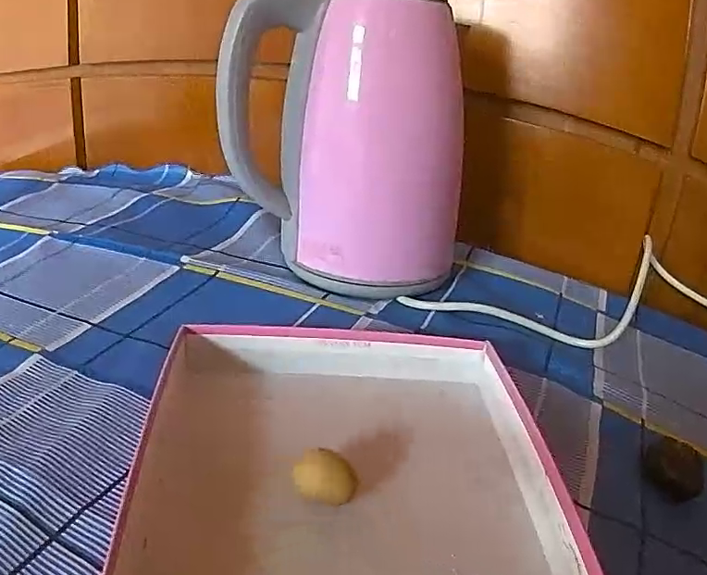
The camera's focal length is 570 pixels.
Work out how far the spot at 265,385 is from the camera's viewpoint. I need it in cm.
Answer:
32.6
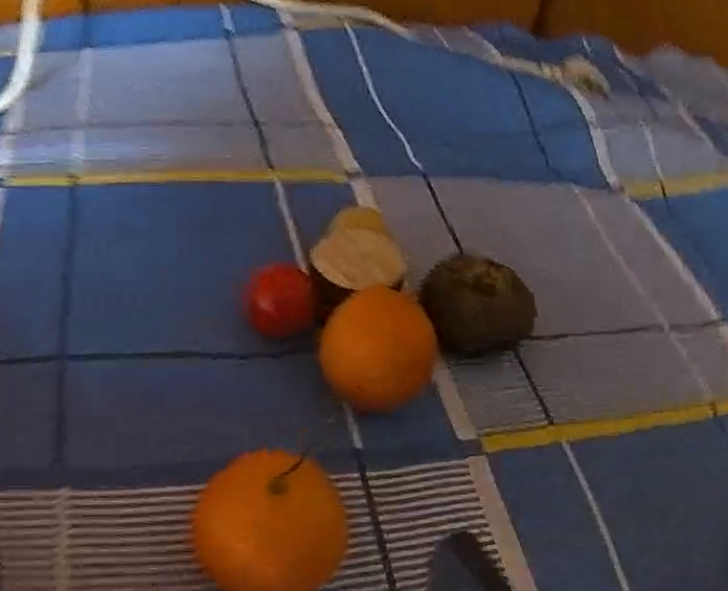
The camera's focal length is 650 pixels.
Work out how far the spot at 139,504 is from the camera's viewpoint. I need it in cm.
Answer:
17.5
